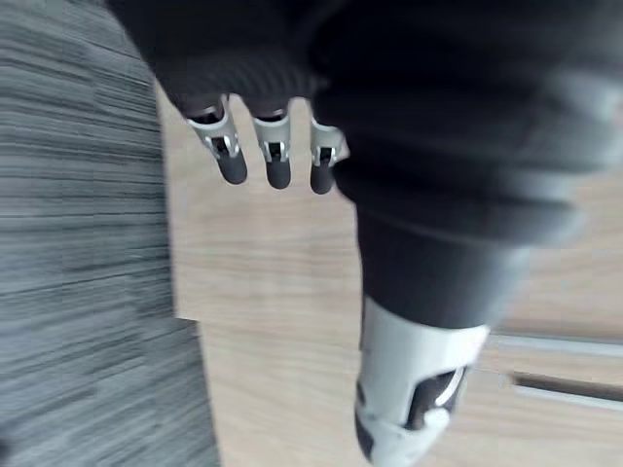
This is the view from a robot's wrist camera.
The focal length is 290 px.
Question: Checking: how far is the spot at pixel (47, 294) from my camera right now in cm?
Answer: around 46.5 centimetres

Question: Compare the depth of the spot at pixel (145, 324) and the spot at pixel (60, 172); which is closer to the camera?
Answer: the spot at pixel (60, 172)

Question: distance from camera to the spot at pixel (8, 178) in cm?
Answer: around 44.2 centimetres

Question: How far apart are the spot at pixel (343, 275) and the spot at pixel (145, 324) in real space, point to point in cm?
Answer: around 43.7 centimetres

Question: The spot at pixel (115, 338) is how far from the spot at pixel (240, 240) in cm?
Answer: around 29.9 centimetres

